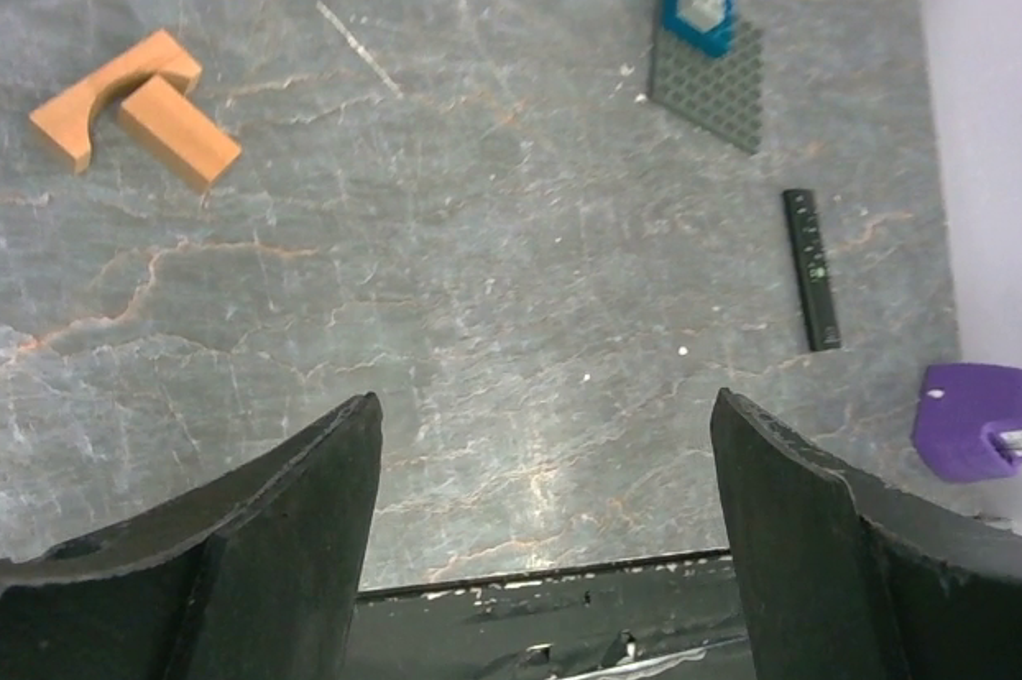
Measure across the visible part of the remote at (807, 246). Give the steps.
True span ≈ 15.1 cm
Opposite edges: (797, 189), (826, 348)
Span in the image = √((826 − 797)² + (348 − 189)²) = 162 px
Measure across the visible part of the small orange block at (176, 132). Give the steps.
True span ≈ 3.1 cm
Opposite edges: (155, 157), (198, 109)
Span in the image = √((198 − 155)² + (157 − 109)²) = 64 px
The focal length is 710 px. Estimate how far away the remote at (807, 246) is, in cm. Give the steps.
Depth = focal length × true span / span in the image = 710 × 15.1 / 162 = 66.2 cm
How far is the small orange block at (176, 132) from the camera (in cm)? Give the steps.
Depth = focal length × true span / span in the image = 710 × 3.1 / 64 = 34.4 cm
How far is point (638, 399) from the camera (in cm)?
51.3
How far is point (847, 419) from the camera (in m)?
0.663
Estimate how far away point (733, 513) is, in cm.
13.6
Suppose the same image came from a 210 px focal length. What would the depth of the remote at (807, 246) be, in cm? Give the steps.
Depth = focal length × true span / span in the image = 210 × 15.1 / 162 = 19.6 cm
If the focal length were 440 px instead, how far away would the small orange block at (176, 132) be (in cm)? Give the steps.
Depth = focal length × true span / span in the image = 440 × 3.1 / 64 = 21.3 cm
